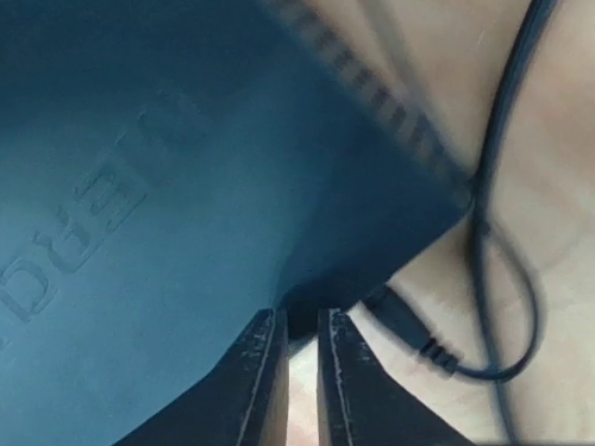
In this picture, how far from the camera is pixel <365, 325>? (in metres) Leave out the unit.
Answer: 0.177
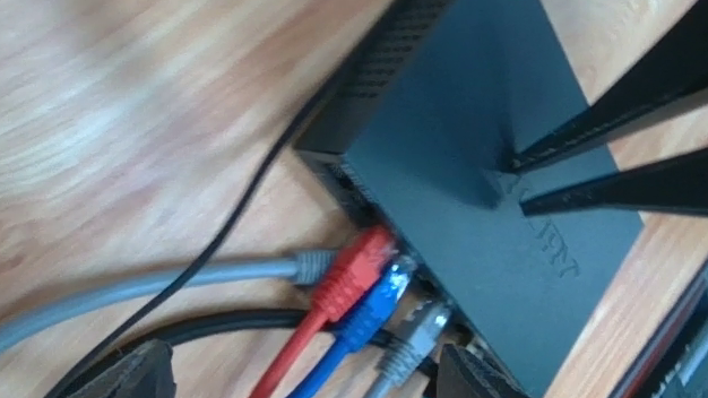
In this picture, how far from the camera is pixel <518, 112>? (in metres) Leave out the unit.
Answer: 0.271
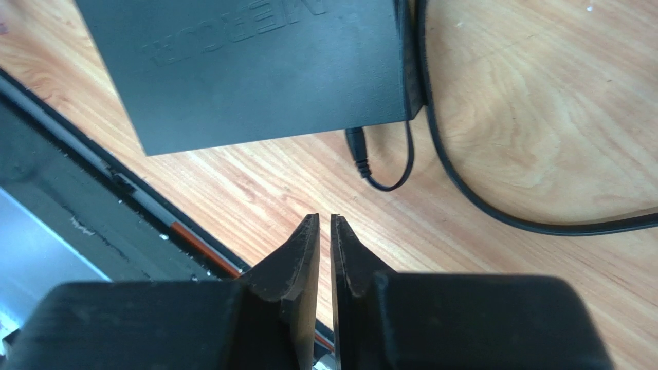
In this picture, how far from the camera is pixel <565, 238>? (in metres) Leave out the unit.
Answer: 0.142
